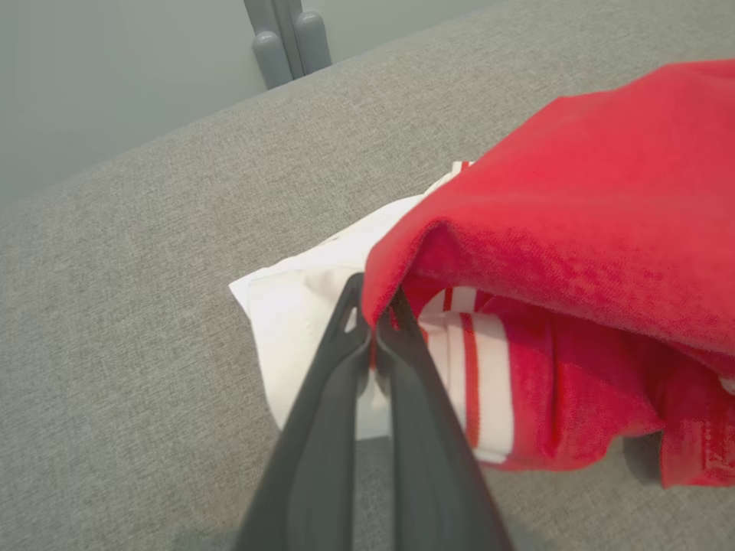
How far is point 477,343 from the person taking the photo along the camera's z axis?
10.8 centimetres

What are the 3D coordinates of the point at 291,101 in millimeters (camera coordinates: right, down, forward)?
(-54, -124, 260)

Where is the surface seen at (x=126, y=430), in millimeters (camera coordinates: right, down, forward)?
(-106, 68, 162)

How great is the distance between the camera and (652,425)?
12.0cm

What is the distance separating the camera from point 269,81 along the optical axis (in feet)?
1.732

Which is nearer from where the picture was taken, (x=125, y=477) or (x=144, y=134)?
(x=125, y=477)

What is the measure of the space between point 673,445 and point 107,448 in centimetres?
21.8

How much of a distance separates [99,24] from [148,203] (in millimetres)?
331

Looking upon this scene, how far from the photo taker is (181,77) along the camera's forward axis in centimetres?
47.6

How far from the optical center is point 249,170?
22.3 cm

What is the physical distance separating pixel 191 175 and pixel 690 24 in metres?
0.363

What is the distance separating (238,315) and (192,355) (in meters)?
0.027

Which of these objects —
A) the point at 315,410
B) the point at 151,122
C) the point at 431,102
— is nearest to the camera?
the point at 315,410

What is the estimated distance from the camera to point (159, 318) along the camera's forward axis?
18.2cm

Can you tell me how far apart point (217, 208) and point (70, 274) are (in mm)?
87

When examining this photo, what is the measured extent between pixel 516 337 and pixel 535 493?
7.8cm

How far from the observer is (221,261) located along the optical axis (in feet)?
0.637

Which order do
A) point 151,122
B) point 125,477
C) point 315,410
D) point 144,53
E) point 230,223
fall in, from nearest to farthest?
point 315,410 < point 125,477 < point 230,223 < point 144,53 < point 151,122

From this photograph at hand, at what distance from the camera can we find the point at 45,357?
7.06 inches

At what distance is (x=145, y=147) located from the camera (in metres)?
0.251

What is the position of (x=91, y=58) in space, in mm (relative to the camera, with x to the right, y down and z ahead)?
(-321, -253, 409)

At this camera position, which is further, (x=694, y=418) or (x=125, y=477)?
(x=125, y=477)

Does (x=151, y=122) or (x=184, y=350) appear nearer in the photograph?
(x=184, y=350)
